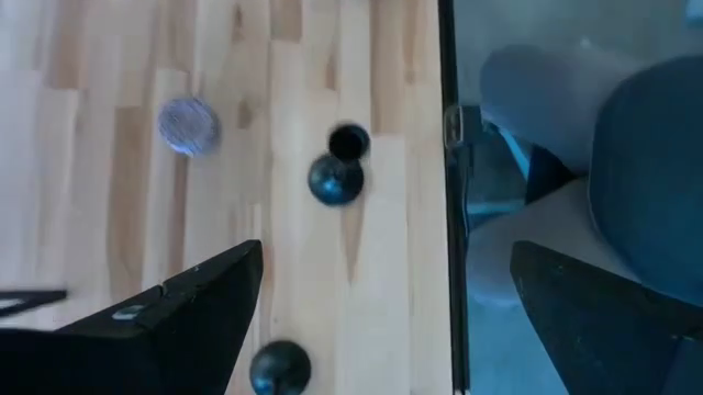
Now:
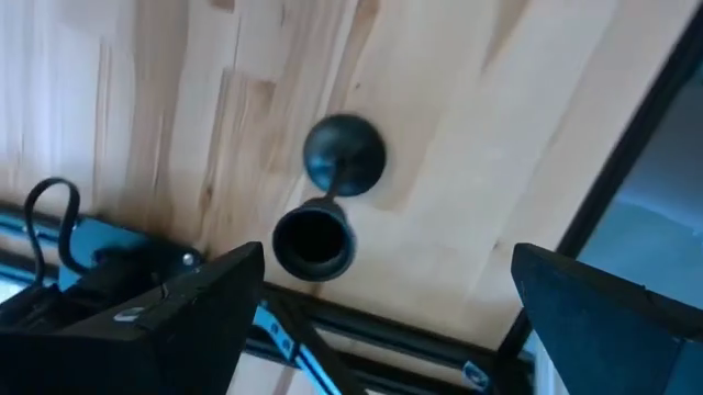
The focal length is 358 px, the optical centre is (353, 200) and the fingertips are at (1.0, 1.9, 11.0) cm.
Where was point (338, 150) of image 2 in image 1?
[273, 372]
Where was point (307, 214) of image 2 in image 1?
out of view
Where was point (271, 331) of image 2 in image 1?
out of view
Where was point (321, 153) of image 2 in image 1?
[262, 376]
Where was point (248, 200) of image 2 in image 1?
out of view
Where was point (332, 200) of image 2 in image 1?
out of view
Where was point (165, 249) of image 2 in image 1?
out of view
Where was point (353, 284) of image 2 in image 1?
out of view
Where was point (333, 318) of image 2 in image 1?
out of view
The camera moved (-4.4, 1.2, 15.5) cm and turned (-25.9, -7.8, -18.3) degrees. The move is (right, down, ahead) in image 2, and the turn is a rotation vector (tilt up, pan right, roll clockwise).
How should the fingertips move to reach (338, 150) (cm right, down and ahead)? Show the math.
In image 1: (273, 372)
Lens distortion: small, but the parallax is too slight for a reliable depth
Depth ≈ 28.2 cm
Right of the camera = (x - centre x) · depth / focal length = (338 - 353) · 28.2 / 358 = -1.2 cm
Down from the camera = (y - centre y) · depth / focal length = (150 - 200) · 28.2 / 358 = -3.9 cm
Offset = (right, down, depth) - fingertips = (-1.2, -3.9, 28.2) - (1.0, 1.9, 11.0) = (-2.2, -5.8, 17.2) cm
Is that point where the fingertips would close? no
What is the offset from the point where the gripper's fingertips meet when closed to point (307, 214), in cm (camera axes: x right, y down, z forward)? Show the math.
In image 1: out of view, so can't triangulate
Depth ≈ 13.8 cm
Right of the camera = (x - centre x) · depth / focal length = (307 - 353) · 13.8 / 358 = -1.8 cm
Down from the camera = (y - centre y) · depth / focal length = (214 - 200) · 13.8 / 358 = 0.5 cm
Offset = (right, down, depth) - fingertips = (-1.8, 0.5, 13.8) - (1.0, 1.9, 11.0) = (-2.8, -1.4, 2.8) cm
Is that point where the fingertips would close? no
